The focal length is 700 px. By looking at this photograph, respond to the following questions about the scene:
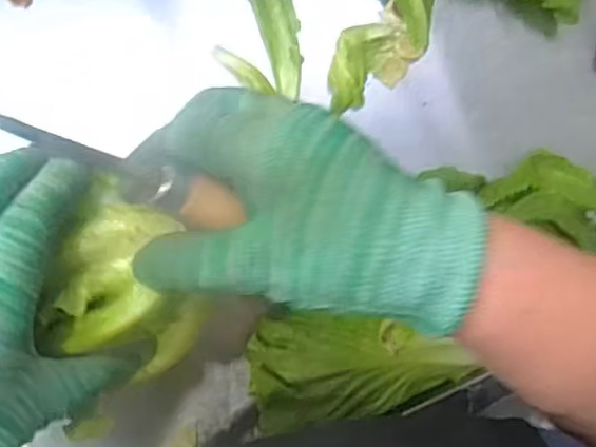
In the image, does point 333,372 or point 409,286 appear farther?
point 333,372

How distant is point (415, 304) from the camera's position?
23.9cm

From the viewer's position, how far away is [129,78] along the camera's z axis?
0.501 meters

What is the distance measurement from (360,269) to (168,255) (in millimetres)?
68

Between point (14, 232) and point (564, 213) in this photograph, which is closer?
point (14, 232)

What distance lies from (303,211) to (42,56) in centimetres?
33.0

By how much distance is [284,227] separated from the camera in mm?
233

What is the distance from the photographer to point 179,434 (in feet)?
1.446

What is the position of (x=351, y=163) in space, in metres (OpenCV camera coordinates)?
(0.018, -0.020, 0.235)

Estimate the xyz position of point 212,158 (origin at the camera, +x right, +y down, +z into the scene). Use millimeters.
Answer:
(-29, -22, 238)

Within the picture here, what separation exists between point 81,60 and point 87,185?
0.837ft

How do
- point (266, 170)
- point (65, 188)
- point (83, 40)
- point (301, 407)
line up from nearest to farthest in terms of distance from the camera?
point (266, 170) → point (65, 188) → point (301, 407) → point (83, 40)

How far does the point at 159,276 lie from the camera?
0.250 m

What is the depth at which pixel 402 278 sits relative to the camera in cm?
23.6

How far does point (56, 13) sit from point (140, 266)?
29.7cm

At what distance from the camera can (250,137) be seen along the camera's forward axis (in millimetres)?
237

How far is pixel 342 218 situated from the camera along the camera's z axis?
0.229 metres

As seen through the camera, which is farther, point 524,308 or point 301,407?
point 301,407

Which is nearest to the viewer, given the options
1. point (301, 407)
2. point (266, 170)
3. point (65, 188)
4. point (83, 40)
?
point (266, 170)

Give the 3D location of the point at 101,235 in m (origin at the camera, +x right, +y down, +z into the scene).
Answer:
(-0.074, 0.004, 0.264)

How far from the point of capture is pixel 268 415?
433mm

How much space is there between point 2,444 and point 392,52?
33.3 centimetres

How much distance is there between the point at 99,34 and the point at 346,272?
0.337 metres
